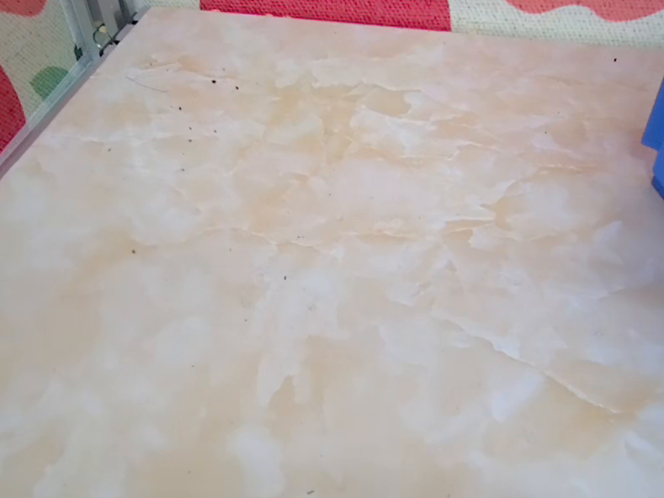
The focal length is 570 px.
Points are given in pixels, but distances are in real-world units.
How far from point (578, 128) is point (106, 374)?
25.2 centimetres

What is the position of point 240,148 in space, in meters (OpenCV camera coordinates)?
(-0.045, -0.045, 0.294)

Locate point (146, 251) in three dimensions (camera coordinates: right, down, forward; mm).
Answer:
(-77, 2, 244)

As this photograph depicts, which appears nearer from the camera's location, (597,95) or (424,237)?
(424,237)

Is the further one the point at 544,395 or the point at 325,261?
the point at 325,261

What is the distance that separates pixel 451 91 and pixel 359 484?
0.748ft

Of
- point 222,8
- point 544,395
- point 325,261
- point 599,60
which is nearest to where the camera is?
point 544,395

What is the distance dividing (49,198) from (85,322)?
7.9 cm

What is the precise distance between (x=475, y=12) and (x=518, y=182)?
0.188 metres

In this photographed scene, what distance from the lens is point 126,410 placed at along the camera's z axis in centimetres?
18.9

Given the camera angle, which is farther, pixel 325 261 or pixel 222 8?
pixel 222 8

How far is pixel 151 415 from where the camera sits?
7.38 inches

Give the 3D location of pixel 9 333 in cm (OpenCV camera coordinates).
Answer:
(-12.0, 3.1, 21.6)

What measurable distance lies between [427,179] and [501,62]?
0.120 m

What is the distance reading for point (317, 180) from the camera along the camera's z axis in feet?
0.901

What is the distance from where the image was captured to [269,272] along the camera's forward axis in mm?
233

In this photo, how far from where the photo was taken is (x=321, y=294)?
0.224 m

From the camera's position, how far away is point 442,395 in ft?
0.618

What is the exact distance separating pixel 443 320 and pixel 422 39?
218 mm

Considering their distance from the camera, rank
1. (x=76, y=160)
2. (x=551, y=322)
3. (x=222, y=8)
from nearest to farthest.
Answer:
1. (x=551, y=322)
2. (x=76, y=160)
3. (x=222, y=8)

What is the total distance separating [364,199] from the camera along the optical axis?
264 millimetres

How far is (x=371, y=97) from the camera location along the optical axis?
0.325 meters

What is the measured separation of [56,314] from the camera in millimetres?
221
